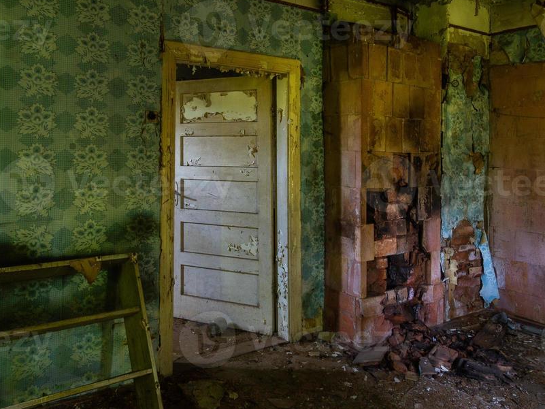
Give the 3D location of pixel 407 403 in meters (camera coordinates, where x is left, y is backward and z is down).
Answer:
(-0.73, -2.66, 1.09)

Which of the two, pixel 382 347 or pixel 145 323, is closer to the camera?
pixel 145 323

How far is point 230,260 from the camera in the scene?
364 cm

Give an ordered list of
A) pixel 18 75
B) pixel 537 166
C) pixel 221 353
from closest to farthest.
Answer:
pixel 18 75, pixel 221 353, pixel 537 166

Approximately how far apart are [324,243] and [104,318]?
1.79 m

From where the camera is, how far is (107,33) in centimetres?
256

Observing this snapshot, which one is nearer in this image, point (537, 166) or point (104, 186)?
point (104, 186)

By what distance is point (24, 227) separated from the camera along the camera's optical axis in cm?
236

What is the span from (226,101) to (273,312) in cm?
160

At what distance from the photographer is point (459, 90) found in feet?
13.2

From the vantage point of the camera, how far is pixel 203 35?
291 cm

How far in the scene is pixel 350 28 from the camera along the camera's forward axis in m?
3.56

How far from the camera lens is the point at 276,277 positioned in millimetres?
3463

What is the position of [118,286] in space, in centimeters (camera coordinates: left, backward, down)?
(85, -262, 45)

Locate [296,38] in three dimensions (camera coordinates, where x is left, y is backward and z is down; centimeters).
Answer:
(-17, -337, -116)

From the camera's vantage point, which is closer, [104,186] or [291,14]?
[104,186]

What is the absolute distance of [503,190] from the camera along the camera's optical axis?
13.6 ft

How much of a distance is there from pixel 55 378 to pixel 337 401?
153 centimetres

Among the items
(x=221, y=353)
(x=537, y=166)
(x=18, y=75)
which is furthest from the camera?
(x=537, y=166)

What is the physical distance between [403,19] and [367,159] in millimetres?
1443

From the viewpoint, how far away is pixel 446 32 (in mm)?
3896

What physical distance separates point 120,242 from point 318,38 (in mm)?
2032

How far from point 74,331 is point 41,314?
0.65 ft
